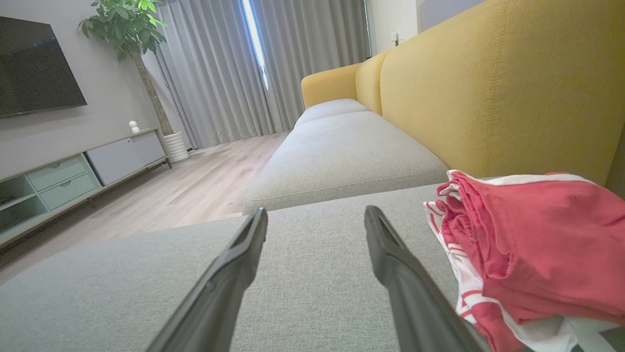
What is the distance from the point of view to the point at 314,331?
20.4cm

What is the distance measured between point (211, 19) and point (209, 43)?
28.8cm

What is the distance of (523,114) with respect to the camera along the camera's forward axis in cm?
45.3

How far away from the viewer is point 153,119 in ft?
10.147

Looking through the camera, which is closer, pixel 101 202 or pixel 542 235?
pixel 542 235

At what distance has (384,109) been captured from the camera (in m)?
1.416

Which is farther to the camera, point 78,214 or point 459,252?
point 78,214

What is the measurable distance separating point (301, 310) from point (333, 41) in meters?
3.621

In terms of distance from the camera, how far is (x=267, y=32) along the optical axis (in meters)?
3.142

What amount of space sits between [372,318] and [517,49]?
529 mm

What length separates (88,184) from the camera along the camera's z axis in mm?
1894

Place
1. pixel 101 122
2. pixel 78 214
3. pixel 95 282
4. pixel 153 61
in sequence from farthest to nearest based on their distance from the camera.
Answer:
pixel 153 61
pixel 101 122
pixel 78 214
pixel 95 282

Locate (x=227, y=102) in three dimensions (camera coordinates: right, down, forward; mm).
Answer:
(-1266, -1377, 3558)

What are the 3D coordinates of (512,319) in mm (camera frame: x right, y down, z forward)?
(146, 91, 171)

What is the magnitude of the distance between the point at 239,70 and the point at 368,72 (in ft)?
7.814

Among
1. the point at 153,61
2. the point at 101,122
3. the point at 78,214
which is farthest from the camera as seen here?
the point at 153,61

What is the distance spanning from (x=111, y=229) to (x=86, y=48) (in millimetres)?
2124

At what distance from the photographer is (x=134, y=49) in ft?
8.809

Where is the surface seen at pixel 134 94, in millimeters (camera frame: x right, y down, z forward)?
(-2174, -1228, 2856)

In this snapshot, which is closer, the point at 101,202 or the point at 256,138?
the point at 101,202

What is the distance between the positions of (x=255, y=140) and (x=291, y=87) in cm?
91.4

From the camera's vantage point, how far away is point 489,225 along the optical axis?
17.5 cm

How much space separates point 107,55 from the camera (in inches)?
100.66
